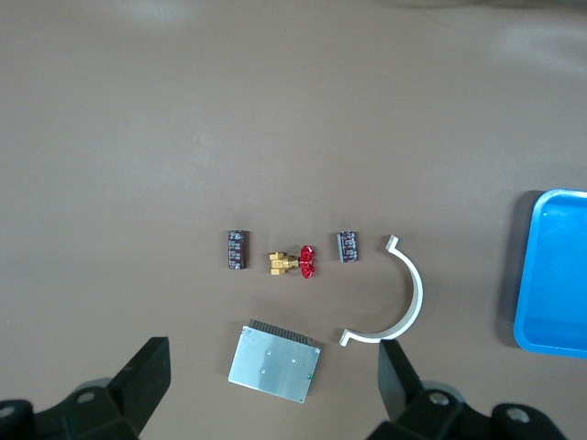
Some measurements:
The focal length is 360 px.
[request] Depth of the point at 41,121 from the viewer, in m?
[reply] 0.594 meters.
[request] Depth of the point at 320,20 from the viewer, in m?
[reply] 0.570 meters.
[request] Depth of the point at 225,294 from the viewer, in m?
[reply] 0.607 meters.
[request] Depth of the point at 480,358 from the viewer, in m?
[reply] 0.601 meters.
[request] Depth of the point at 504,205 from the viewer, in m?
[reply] 0.582 meters.
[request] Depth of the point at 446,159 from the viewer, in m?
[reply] 0.579 meters.
